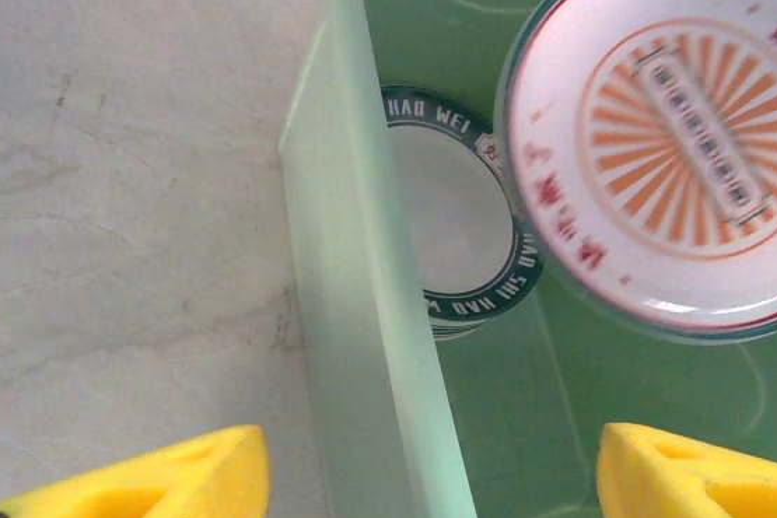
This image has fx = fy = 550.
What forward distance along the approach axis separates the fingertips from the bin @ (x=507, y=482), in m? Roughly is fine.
0.20 meters
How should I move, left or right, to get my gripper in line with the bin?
right
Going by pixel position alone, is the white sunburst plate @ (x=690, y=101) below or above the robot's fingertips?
above
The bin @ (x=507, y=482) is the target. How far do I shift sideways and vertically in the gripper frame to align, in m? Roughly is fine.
right by 0.05 meters and down by 0.24 meters
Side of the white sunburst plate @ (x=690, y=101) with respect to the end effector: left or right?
right
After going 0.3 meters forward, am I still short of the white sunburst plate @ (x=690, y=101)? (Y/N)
N
